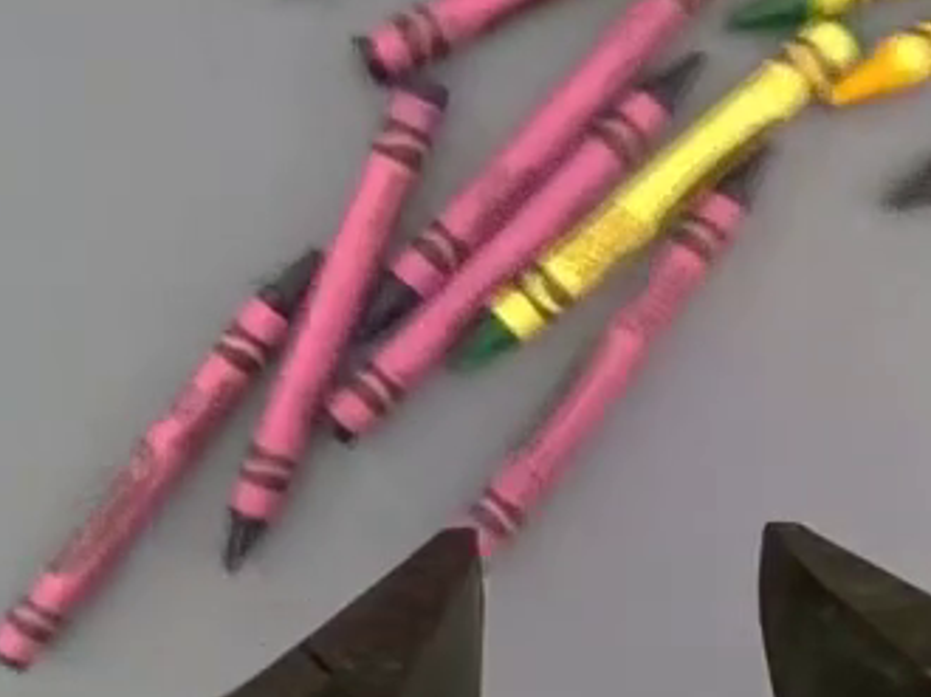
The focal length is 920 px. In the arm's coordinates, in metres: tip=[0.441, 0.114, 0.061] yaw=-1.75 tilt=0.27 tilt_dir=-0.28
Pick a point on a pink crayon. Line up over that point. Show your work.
Pink crayon: pixel (622, 139)
Where the gripper would land: (580, 497)
Gap right in the picture ≈ 0.006 m
Gap up in the picture ≈ 0.063 m
Picture right, in the arm's axes = (cos(yaw), sin(yaw)) = (cos(-1.75), sin(-1.75)) = (-0.178, -0.984)
Picture up, in the arm's axes = (-sin(yaw), cos(yaw)) = (0.984, -0.178)
Move = gap right * picture right + gap up * picture up = 0.006 * (-0.178, -0.984) + 0.063 * (0.984, -0.178) = (0.061, -0.017) m
Target = tip + move = (0.441, 0.114) + (0.061, -0.017) = (0.502, 0.097) m
Distance to move = sqrt(0.061^2 + (-0.017)^2) = 0.063 m
Already lined up (within 0.02 m)? 0.063 >= 0.02, so no
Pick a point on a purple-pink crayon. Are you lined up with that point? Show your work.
Purple-pink crayon: pixel (418, 97)
Where the gripper would land: (580, 497)
Gap right in the picture ≈ -0.029 m
Gap up in the picture ≈ 0.069 m
Picture right, in the arm's axes = (cos(yaw), sin(yaw)) = (cos(-1.75), sin(-1.75)) = (-0.178, -0.984)
Picture up, in the arm's axes = (-sin(yaw), cos(yaw)) = (0.984, -0.178)
Move = gap right * picture right + gap up * picture up = -0.029 * (-0.178, -0.984) + 0.069 * (0.984, -0.178) = (0.073, 0.016) m
Target = tip + move = (0.441, 0.114) + (0.073, 0.016) = (0.514, 0.130) m
Distance to move = sqrt(0.073^2 + 0.016^2) = 0.075 m
Lined up (within 0.02 m)? 0.075 >= 0.02, so no
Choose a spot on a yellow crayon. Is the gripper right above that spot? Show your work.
Yellow crayon: pixel (796, 77)
Where the gripper would land: (580, 497)
Gap right in the picture ≈ 0.036 m
Gap up in the picture ≈ 0.075 m
Picture right, in the arm's axes = (cos(yaw), sin(yaw)) = (cos(-1.75), sin(-1.75)) = (-0.178, -0.984)
Picture up, in the arm's axes = (-sin(yaw), cos(yaw)) = (0.984, -0.178)
Move = gap right * picture right + gap up * picture up = 0.036 * (-0.178, -0.984) + 0.075 * (0.984, -0.178) = (0.067, -0.049) m
Target = tip + move = (0.441, 0.114) + (0.067, -0.049) = (0.508, 0.065) m
Distance to move = sqrt(0.067^2 + (-0.049)^2) = 0.083 m
Lined up (within 0.02 m)? 0.083 >= 0.02, so no
